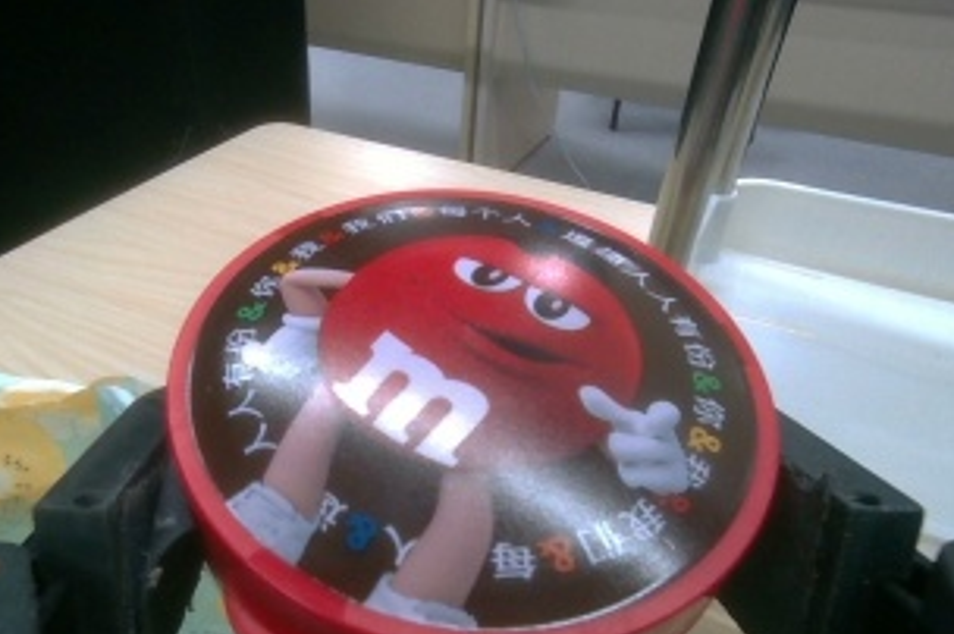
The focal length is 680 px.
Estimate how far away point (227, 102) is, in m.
1.335
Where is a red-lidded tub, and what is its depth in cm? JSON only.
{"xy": [469, 403], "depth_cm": 7.4}
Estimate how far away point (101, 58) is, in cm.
113.0
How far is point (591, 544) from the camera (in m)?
0.065
